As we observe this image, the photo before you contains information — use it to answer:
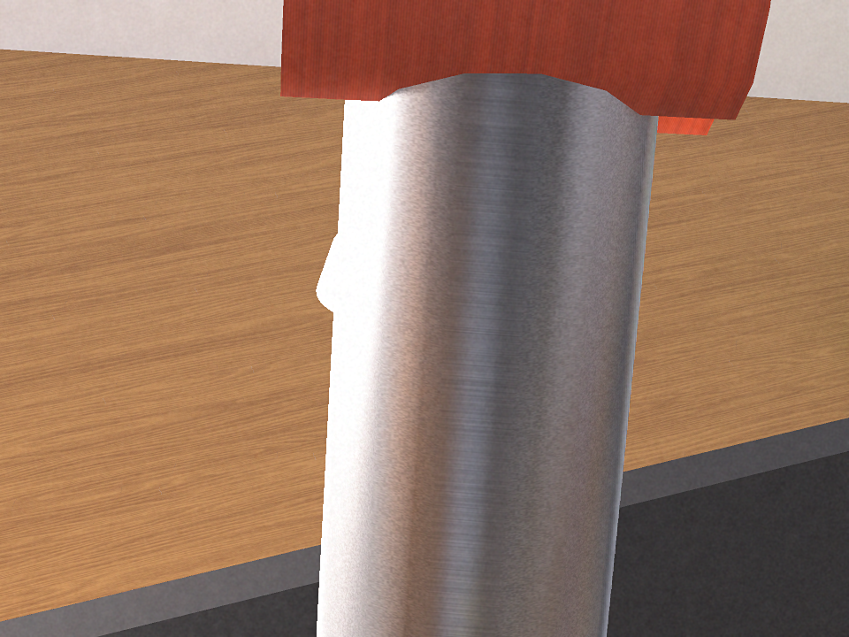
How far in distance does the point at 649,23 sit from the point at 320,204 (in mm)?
2492

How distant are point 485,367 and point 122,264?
2326 mm

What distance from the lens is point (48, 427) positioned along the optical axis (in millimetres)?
2643

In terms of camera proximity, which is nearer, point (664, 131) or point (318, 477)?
point (664, 131)

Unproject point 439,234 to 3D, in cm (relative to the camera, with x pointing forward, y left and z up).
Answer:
(62.9, -0.4, 2.2)

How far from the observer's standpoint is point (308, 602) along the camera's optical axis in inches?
35.51

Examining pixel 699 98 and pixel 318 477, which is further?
pixel 318 477

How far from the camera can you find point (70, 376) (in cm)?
272.7

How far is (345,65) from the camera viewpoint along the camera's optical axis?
60.9cm

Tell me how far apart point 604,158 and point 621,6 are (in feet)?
0.158

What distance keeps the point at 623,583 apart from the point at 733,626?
71 mm

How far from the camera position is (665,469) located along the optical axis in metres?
0.973

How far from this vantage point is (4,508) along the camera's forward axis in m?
2.520

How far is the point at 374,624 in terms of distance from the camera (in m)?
0.675

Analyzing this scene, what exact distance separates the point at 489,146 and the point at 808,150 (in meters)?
2.727

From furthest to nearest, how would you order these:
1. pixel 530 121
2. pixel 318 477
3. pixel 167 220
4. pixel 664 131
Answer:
pixel 167 220
pixel 318 477
pixel 664 131
pixel 530 121

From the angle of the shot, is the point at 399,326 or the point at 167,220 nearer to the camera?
the point at 399,326

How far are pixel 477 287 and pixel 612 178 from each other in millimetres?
45

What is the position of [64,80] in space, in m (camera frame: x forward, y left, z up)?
(3.313, 0.491, 0.323)

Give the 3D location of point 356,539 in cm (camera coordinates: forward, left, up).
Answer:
(67.3, 1.9, -6.1)

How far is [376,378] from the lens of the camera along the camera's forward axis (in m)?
0.652

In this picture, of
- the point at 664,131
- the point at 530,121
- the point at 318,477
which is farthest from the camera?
the point at 318,477

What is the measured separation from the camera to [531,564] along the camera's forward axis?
0.663 meters
